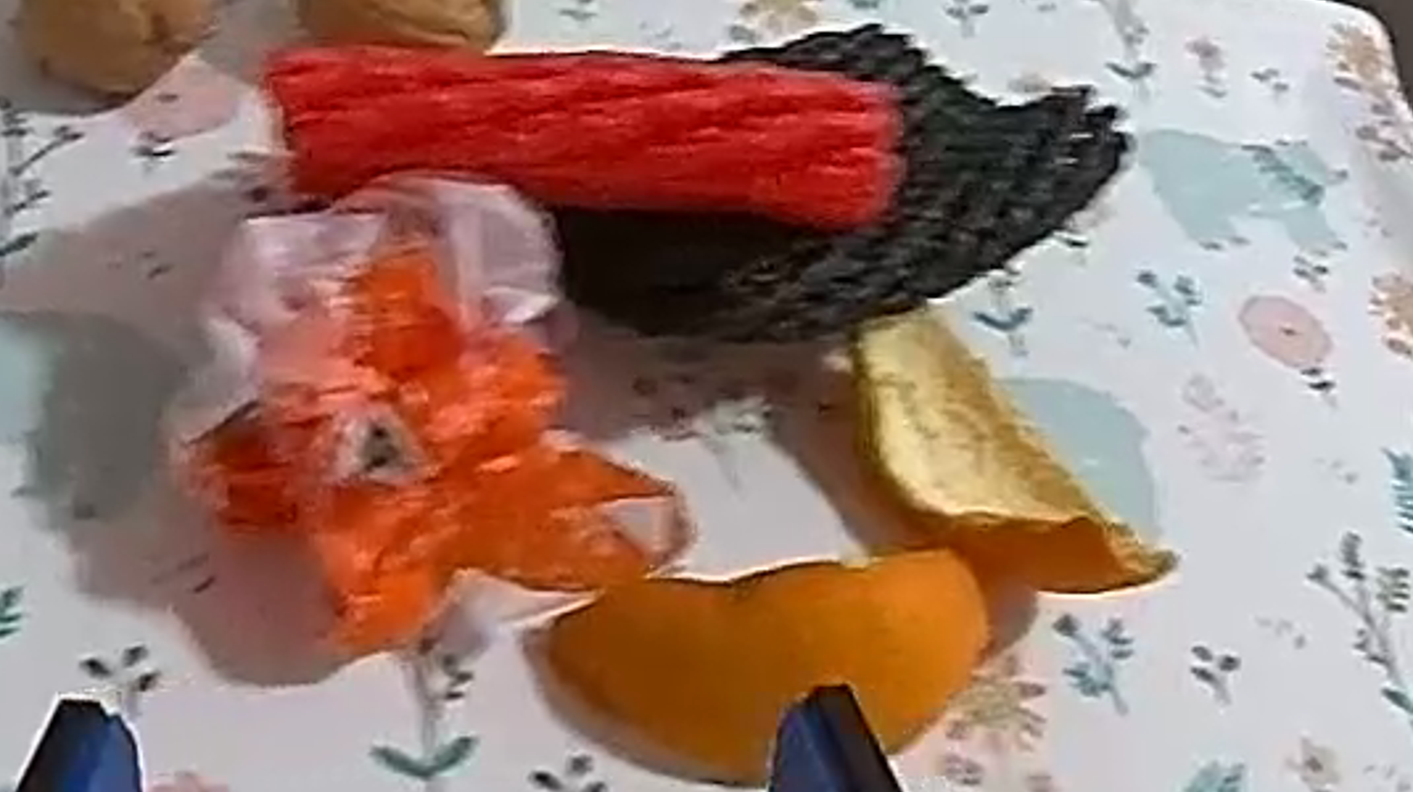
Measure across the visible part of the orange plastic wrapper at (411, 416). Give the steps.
Real size: about 5.4 cm
Edge pixels: (350, 202), (462, 593)
Apparent size = sqrt((462 - 350)^2 + (593 - 202)^2) = 407 px
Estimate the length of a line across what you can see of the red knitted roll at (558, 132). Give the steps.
Real size: about 8.6 cm
Edge pixels: (278, 118), (898, 151)
Apparent size = sqrt((898 - 278)^2 + (151 - 118)^2) = 621 px
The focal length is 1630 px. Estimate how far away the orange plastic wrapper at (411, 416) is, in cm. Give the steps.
Depth = focal length * real size / apparent size = 1630 * 5.4 / 407 = 21.6 cm
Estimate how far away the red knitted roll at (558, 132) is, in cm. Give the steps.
Depth = focal length * real size / apparent size = 1630 * 8.6 / 621 = 22.6 cm
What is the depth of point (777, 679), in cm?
20.9
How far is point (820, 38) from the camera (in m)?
0.312
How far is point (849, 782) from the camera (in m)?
0.104
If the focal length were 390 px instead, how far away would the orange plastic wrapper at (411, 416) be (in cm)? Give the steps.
Depth = focal length * real size / apparent size = 390 * 5.4 / 407 = 5.2 cm
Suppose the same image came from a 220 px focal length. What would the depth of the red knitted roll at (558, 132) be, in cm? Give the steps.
Depth = focal length * real size / apparent size = 220 * 8.6 / 621 = 3.0 cm
